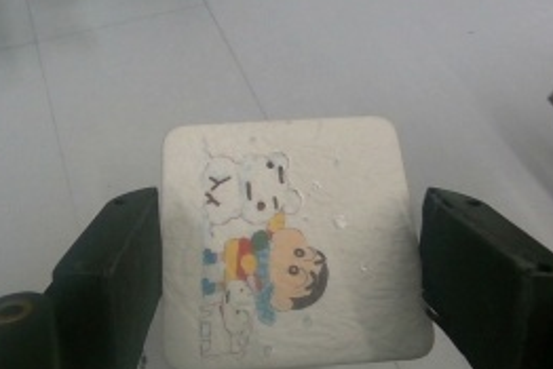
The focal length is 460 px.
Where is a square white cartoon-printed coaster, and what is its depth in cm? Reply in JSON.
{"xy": [292, 277], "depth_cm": 8.6}
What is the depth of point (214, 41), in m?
0.239
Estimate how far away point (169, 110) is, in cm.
21.4
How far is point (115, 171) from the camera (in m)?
0.197
